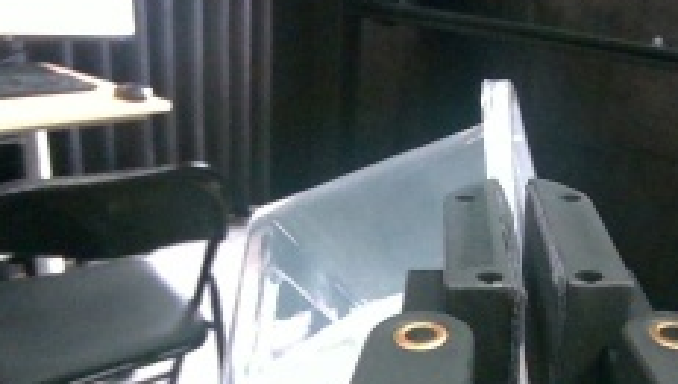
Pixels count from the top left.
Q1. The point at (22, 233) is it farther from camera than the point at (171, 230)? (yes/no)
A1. No

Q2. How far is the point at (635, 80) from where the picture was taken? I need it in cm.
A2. Somewhere near 121 centimeters.

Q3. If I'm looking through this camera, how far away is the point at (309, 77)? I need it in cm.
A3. Somewhere near 156 centimeters.

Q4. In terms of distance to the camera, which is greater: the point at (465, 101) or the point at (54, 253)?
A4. The point at (465, 101) is further.

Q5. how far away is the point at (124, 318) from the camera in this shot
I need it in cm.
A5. Depth: 129 centimeters.

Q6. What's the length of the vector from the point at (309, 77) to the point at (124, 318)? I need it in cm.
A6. ~67 centimeters

